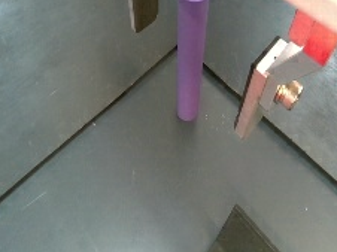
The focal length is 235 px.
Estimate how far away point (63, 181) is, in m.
0.302
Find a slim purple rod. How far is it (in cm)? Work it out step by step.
Pixel: (193, 51)
Edge pixels: (178, 49), (204, 50)
Apparent size = sqrt((204 - 178)^2 + (50 - 49)^2) = 26 px
Real size ≈ 2.9 cm
Depth = focal length * real size / apparent size = 235 * 2.9 / 26 = 26.2 cm
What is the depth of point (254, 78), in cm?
12.0
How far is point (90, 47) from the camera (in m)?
0.331
